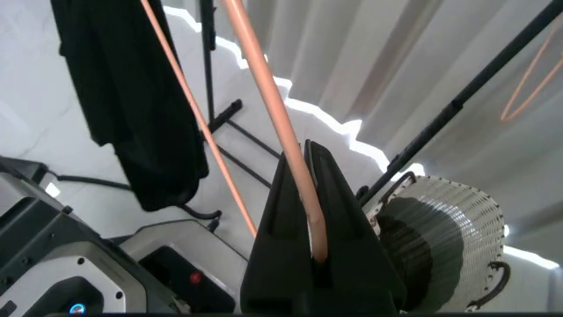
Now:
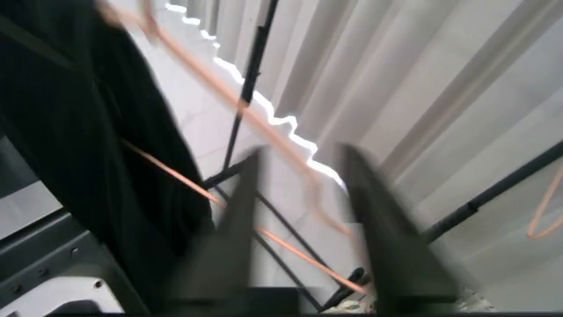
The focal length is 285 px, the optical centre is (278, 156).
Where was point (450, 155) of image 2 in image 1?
[437, 54]
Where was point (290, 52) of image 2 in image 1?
out of view
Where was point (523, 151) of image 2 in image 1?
[513, 32]
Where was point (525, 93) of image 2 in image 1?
out of view
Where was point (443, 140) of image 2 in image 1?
[427, 39]
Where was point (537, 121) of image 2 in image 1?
out of view
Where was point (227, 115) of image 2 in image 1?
[201, 64]
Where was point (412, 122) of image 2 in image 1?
[391, 27]
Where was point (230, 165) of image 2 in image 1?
[217, 114]
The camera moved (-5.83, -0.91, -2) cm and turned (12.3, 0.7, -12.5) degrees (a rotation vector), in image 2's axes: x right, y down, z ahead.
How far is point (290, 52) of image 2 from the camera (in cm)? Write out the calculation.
In image 1: out of view, so can't triangulate
Estimated depth ~ 131.9 cm
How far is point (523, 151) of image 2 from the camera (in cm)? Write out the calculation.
In image 1: (513, 32)
Lens distortion: too large to triangulate
Estimated depth ~ 82.0 cm
